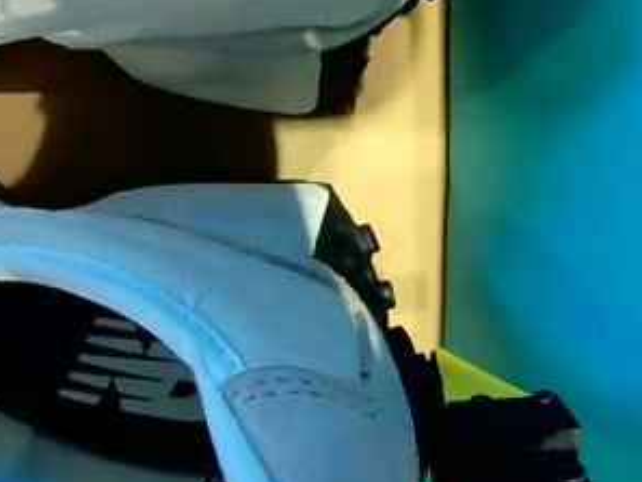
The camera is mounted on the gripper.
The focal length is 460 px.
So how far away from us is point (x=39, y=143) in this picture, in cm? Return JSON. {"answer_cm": 15.4}
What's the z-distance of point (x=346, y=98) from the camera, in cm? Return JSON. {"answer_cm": 17.4}
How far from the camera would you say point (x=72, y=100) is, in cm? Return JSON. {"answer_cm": 15.4}
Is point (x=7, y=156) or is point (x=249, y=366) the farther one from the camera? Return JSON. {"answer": "point (x=7, y=156)"}
